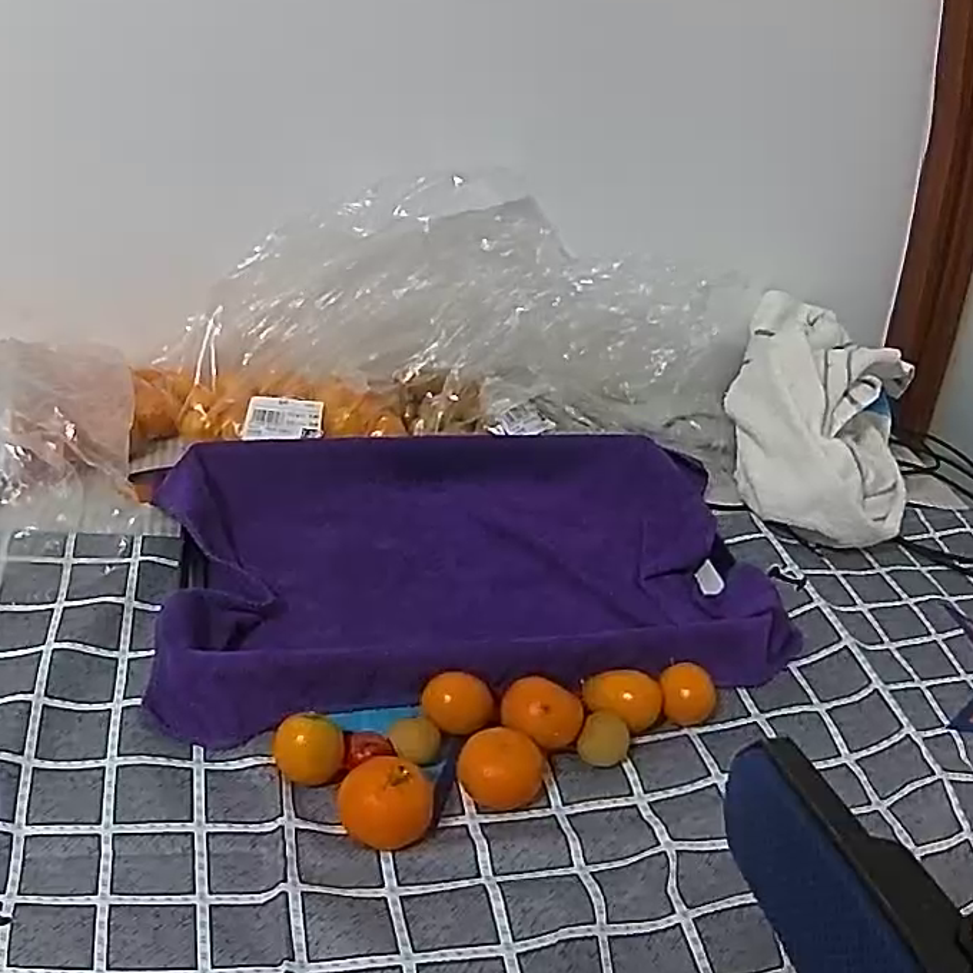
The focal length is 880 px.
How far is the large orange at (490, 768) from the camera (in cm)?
41.5
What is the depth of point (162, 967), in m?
0.311
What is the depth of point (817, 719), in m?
0.436
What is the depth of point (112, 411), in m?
0.599
